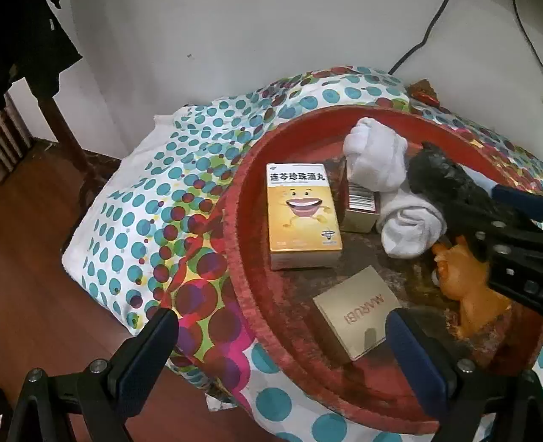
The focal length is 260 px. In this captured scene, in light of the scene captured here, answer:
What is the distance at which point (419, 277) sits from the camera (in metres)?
0.191

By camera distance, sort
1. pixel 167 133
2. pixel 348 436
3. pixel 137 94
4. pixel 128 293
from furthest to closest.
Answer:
1. pixel 137 94
2. pixel 167 133
3. pixel 128 293
4. pixel 348 436

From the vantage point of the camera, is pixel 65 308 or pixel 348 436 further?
pixel 65 308

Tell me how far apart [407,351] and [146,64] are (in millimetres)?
797

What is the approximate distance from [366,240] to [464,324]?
11.1 centimetres

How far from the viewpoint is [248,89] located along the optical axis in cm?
53.6

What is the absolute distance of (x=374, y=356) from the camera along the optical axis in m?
0.157

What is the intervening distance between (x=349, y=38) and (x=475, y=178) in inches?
13.54

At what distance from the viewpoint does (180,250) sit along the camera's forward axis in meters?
0.352

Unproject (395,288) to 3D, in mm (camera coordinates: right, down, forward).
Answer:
(99, 53, 187)

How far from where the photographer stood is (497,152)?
0.990 feet

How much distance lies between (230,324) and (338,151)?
0.689 feet

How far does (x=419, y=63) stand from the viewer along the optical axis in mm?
335

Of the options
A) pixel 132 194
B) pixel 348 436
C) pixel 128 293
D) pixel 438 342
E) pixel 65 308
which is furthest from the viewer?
pixel 65 308

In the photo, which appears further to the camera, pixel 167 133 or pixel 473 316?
pixel 167 133

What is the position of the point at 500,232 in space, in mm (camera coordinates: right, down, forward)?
(114, 4, 93)

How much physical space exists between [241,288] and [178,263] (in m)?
0.228

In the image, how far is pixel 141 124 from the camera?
790mm

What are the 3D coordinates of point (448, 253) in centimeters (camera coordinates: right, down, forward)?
(13.7, 2.3, 16.8)

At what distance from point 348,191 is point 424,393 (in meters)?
0.167

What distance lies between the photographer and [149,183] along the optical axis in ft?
1.297

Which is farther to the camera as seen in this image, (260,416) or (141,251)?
(141,251)

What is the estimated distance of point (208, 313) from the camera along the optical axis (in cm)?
18.0
